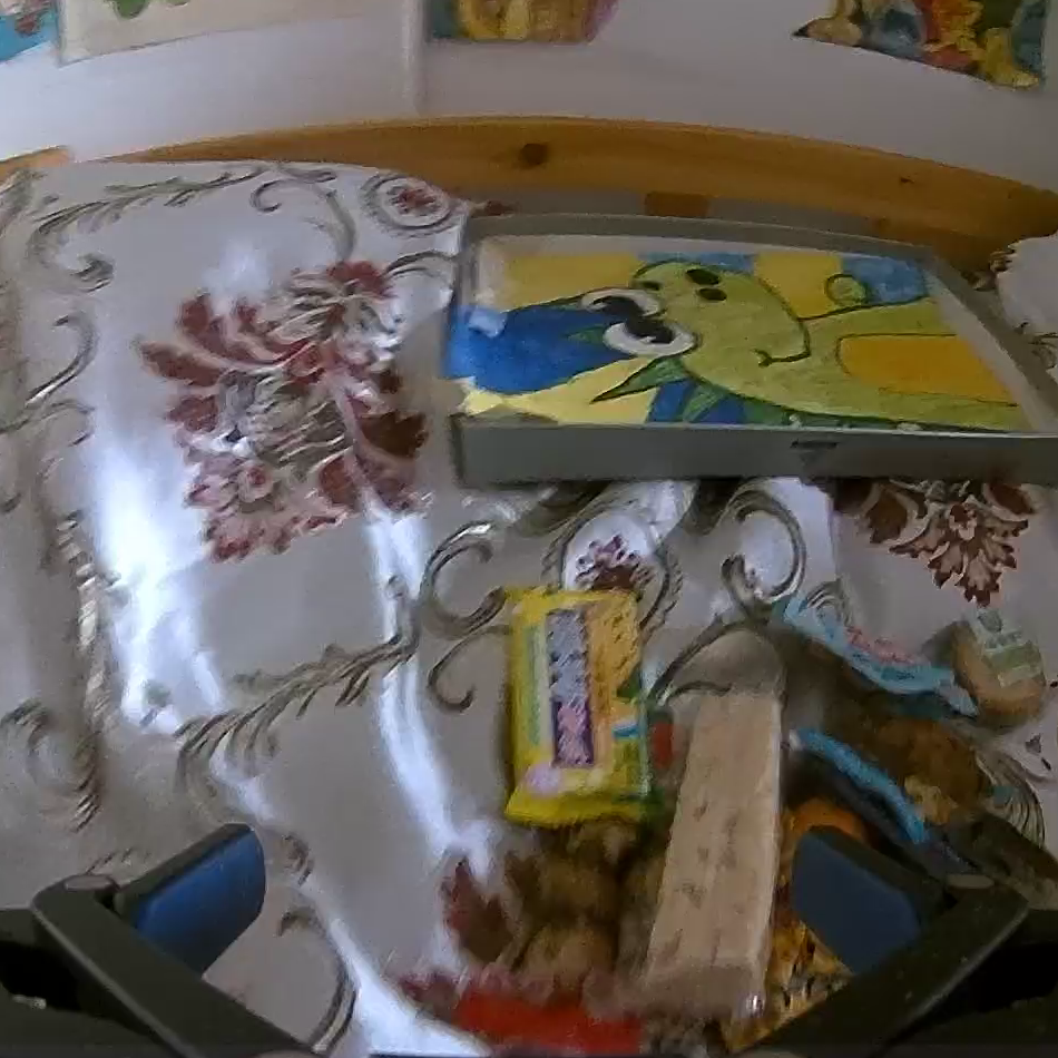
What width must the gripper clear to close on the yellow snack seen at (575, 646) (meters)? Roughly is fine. about 0.05 m
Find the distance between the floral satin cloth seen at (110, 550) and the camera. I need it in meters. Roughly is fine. about 0.30 m
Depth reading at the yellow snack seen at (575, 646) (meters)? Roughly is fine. about 0.33 m
